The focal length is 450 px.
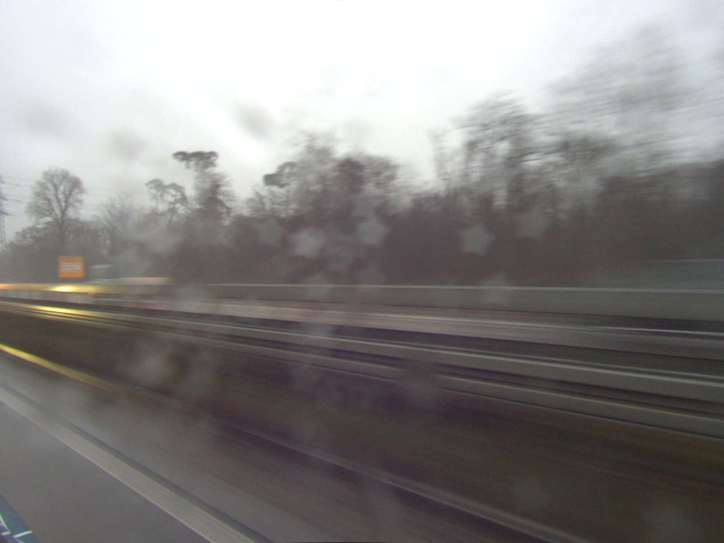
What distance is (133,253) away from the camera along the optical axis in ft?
199

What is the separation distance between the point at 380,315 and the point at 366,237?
29.5 inches

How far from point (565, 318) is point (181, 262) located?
58.4 m

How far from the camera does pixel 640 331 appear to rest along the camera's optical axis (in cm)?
303

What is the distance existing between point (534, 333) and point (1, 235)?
4.98 metres

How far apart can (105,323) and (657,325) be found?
8243 millimetres

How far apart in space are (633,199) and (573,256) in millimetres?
29879

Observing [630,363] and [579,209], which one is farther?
[579,209]

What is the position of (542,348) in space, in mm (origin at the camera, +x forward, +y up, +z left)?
(3991, -649, -1568)

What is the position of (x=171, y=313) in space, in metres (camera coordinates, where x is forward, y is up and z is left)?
(8.01, -0.74, 3.44)

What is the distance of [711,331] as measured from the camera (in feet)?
9.67

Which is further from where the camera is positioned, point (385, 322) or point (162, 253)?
point (162, 253)

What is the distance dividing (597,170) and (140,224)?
3258 cm

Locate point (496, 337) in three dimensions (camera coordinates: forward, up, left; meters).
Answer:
(4.19, -0.59, -1.23)

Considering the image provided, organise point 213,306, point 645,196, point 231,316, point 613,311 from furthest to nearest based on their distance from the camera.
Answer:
point 645,196, point 231,316, point 213,306, point 613,311

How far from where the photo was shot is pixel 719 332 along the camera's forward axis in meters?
2.92

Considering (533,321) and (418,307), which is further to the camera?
(418,307)

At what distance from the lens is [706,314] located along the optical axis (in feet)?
9.36

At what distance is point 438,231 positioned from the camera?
3.96 m

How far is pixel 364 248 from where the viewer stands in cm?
454

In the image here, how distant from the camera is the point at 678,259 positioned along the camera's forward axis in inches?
114

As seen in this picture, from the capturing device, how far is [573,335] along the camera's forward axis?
346 cm

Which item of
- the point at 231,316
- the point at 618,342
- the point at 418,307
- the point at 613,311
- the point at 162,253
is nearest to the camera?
the point at 613,311
